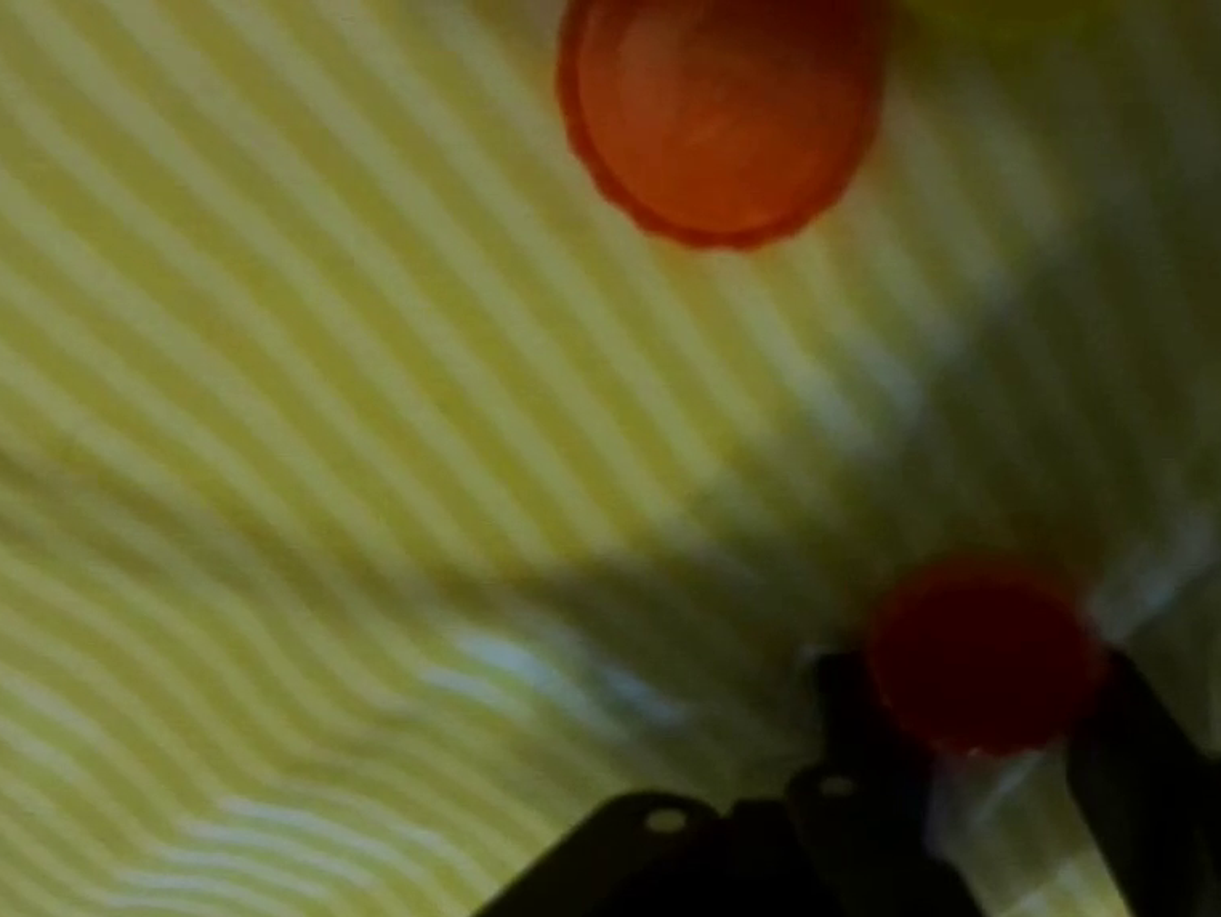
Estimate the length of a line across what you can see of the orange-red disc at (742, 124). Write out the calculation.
True span ≈ 3.2 cm
Edges: (564, 124), (877, 124)
Span in the image = 877 − 564 = 313 px
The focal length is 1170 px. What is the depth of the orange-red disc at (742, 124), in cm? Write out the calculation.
Depth = focal length × true span ÷ span in the image = 1170 × 3.2 ÷ 313 = 12.0 cm
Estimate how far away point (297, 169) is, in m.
0.126
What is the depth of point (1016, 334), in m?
0.132
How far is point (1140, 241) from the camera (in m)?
0.125
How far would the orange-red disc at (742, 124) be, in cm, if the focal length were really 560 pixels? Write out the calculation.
Depth = focal length × true span ÷ span in the image = 560 × 3.2 ÷ 313 = 5.7 cm
